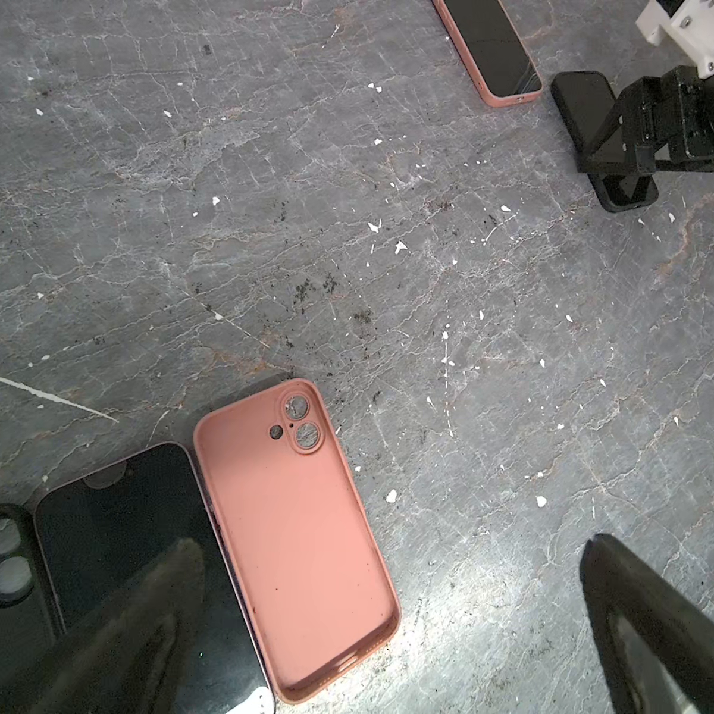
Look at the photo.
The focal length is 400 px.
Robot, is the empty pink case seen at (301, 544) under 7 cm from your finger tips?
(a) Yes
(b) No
(b) No
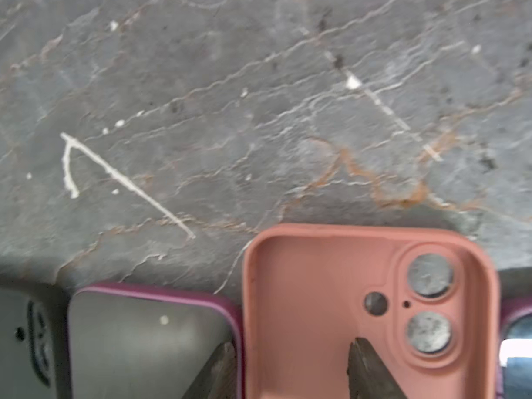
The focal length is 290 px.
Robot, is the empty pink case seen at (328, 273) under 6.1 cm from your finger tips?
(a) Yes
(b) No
(a) Yes
